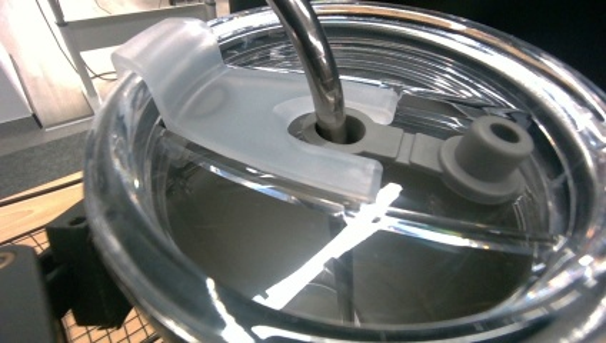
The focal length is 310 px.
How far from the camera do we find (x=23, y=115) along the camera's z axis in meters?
1.374

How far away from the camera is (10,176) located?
3.969 feet

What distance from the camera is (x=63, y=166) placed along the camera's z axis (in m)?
1.265

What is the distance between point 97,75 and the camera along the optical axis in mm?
1866

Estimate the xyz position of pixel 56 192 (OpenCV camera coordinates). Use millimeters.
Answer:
(-310, 26, 386)

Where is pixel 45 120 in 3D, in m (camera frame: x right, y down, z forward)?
(-1.245, -0.246, 1.483)

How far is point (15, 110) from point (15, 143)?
0.144 metres

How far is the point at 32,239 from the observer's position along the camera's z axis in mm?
336

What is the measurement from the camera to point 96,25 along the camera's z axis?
1499 millimetres

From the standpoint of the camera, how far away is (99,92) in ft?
5.782

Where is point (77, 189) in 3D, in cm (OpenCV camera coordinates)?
(-28.7, 2.2, 39.1)

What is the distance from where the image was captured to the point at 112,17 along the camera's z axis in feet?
4.996

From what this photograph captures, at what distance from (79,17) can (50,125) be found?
1.781 ft

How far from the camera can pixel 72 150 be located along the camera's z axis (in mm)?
1341
